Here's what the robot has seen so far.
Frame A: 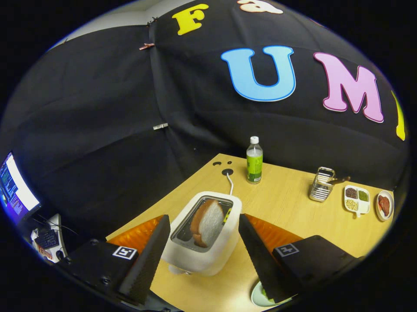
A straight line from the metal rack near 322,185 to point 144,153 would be 95 centimetres long.
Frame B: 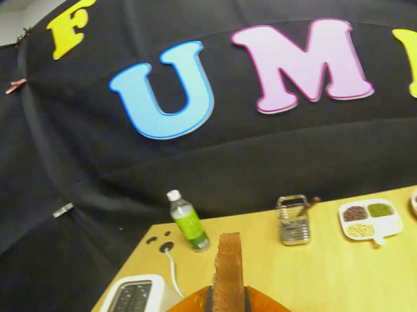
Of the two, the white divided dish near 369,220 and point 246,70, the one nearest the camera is the white divided dish near 369,220.
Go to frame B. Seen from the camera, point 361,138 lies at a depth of 57 centimetres.
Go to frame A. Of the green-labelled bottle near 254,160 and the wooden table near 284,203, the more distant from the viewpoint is the green-labelled bottle.
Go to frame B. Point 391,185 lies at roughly 57 centimetres from the camera.
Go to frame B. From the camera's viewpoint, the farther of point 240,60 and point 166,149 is point 166,149.
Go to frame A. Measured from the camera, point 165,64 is 71 centimetres away.
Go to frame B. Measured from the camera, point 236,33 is 56 centimetres away.
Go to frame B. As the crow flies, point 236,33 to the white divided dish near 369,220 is 67 centimetres.
